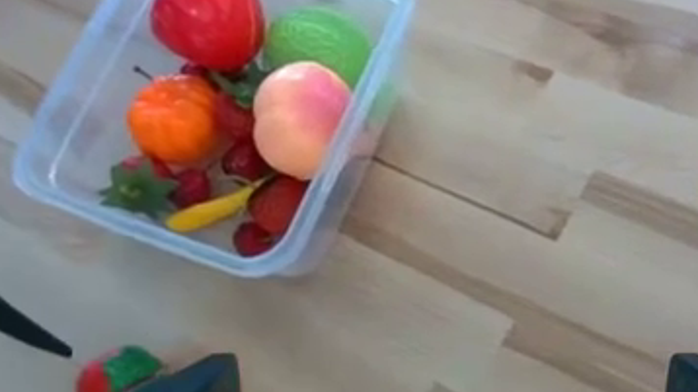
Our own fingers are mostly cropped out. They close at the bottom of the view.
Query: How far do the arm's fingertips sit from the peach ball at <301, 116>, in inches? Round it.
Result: about 8 inches
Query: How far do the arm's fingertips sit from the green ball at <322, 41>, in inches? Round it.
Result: about 10 inches
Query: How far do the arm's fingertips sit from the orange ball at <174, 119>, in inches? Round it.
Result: about 11 inches
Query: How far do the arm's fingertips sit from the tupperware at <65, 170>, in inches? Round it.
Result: about 12 inches
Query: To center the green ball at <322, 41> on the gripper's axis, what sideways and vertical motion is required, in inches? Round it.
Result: 2 inches left; 2 inches up
